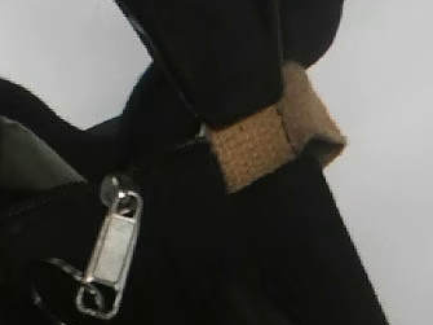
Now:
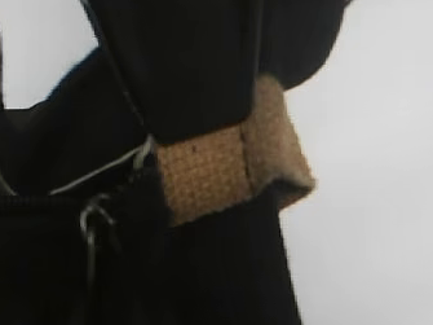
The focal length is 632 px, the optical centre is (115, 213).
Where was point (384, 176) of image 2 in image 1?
[423, 175]
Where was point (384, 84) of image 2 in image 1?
[411, 87]
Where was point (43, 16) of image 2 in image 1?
[77, 63]
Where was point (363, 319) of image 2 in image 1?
[419, 317]
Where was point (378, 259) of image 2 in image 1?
[426, 257]
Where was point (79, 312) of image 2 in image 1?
on the gripper
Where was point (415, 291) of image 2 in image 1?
out of view
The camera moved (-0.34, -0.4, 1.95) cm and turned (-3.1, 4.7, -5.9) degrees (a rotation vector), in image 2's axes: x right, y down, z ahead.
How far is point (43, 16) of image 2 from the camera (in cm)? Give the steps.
In image 1: (77, 63)
Lens distortion: small
Without the rotation = (77, 63) rotated by (3.1, -4.7, 5.9) degrees = (42, 19)
Disparity in y = 19 - 16 = 3 px, too small to triangulate
Depth by eye ≈ 33.2 cm
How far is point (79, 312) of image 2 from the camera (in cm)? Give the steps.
In image 1: it moves with the camera, so can't triangulate
Depth by eye ≈ 10.6 cm
